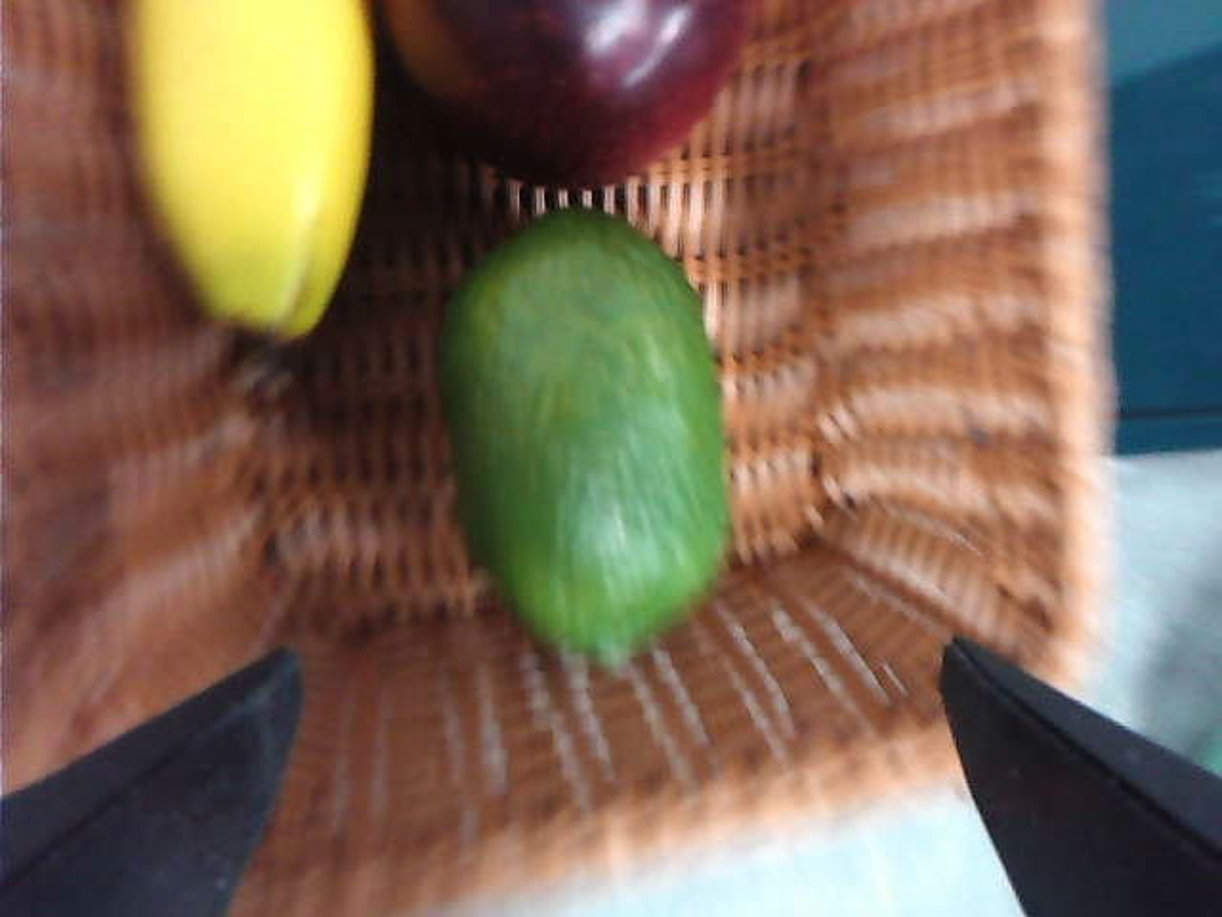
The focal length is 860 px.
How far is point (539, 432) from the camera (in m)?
0.156
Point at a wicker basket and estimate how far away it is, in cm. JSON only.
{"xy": [919, 383], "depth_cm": 19.0}
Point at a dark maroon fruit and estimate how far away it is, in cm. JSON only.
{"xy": [573, 67], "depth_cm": 14.7}
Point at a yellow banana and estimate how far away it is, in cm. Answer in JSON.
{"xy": [258, 151], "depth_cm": 15.0}
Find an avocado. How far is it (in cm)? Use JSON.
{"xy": [587, 432], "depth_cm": 15.5}
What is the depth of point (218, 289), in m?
0.154
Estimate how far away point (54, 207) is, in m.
0.139
